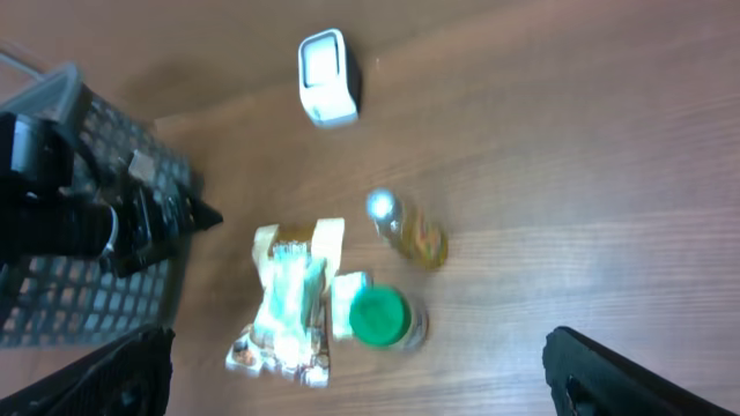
Query: How far from the tips of my gripper is the yellow dish-soap bottle @ (414, 236)? Answer in centimetres.
Result: 31.0
